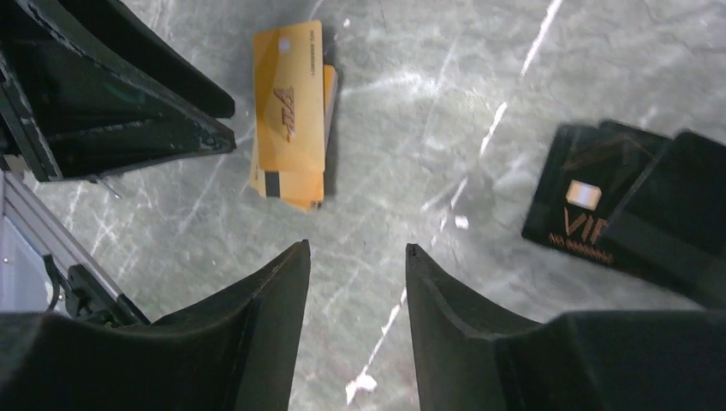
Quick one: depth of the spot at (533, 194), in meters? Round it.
0.17m
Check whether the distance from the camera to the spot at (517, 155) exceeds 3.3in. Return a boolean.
true
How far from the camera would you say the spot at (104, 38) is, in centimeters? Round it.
19cm
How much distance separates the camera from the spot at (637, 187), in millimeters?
144mm
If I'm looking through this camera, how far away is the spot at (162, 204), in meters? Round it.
0.33m
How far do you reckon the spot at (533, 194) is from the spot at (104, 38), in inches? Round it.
9in
